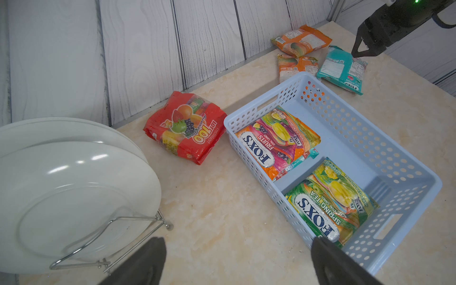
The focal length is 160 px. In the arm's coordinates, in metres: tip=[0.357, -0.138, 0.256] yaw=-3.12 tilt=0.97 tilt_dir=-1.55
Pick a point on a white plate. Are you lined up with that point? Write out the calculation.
White plate: at (70, 185)
Where the gripper would land if it went straight down: (233, 241)
Offset right in the picture ≈ -0.182 m
Offset up in the picture ≈ 0.051 m
Picture right, in the arm's axes = (cos(yaw), sin(yaw)) = (cos(-3.12), sin(-3.12)) = (-1.000, -0.022)
Picture up, in the arm's axes = (-sin(yaw), cos(yaw)) = (0.022, -1.000)
Move = offset right × picture right + offset up × picture up = -0.182 × (-1.000, -0.022) + 0.051 × (0.022, -1.000) = (0.183, -0.047) m
New position = tip + move = (0.357, -0.138) + (0.183, -0.047) = (0.540, -0.185) m
Distance to move = √(0.183² + (-0.047)²) = 0.189 m
Lined up (within 0.02 m)? 0.189 ≥ 0.02, so no
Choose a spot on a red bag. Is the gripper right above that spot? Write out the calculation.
Red bag: at (186, 126)
Where the gripper would land if it went straight down: (233, 241)
Offset right in the picture ≈ -0.106 m
Offset up in the picture ≈ 0.214 m
Picture right, in the arm's axes = (cos(yaw), sin(yaw)) = (cos(-3.12), sin(-3.12)) = (-1.000, -0.022)
Picture up, in the arm's axes = (-sin(yaw), cos(yaw)) = (0.022, -1.000)
Move = offset right × picture right + offset up × picture up = -0.106 × (-1.000, -0.022) + 0.214 × (0.022, -1.000) = (0.111, -0.212) m
New position = tip + move = (0.357, -0.138) + (0.111, -0.212) = (0.468, -0.350) m
Distance to move = √(0.111² + (-0.212)²) = 0.239 m
Lined up (within 0.02 m)? 0.239 ≥ 0.02, so no
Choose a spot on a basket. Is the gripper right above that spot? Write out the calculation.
Basket: at (385, 170)
Where the gripper would land if it went straight down: (233, 241)
Offset right in the picture ≈ 0.327 m
Offset up in the picture ≈ 0.125 m
Picture right, in the arm's axes = (cos(yaw), sin(yaw)) = (cos(-3.12), sin(-3.12)) = (-1.000, -0.022)
Picture up, in the arm's axes = (-sin(yaw), cos(yaw)) = (0.022, -1.000)
Move = offset right × picture right + offset up × picture up = 0.327 × (-1.000, -0.022) + 0.125 × (0.022, -1.000) = (-0.324, -0.132) m
New position = tip + move = (0.357, -0.138) + (-0.324, -0.132) = (0.033, -0.270) m
Distance to move = √((-0.324)² + (-0.132)²) = 0.350 m
Lined up (within 0.02 m)? 0.350 ≥ 0.02, so no
